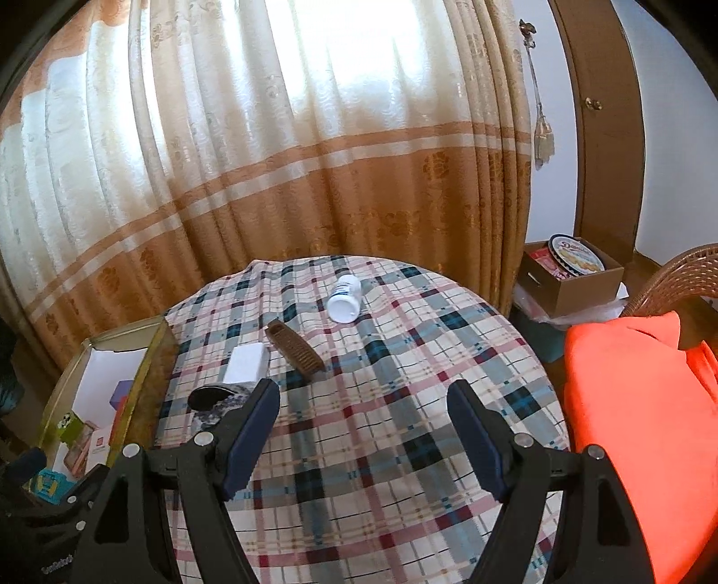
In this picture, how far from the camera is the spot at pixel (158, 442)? Roughly 19.6 cm.
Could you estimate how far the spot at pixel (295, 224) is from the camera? Roughly 56.3 cm.
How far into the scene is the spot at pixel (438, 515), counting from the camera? Roughly 12.3 cm.
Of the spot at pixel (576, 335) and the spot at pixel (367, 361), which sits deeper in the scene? The spot at pixel (576, 335).
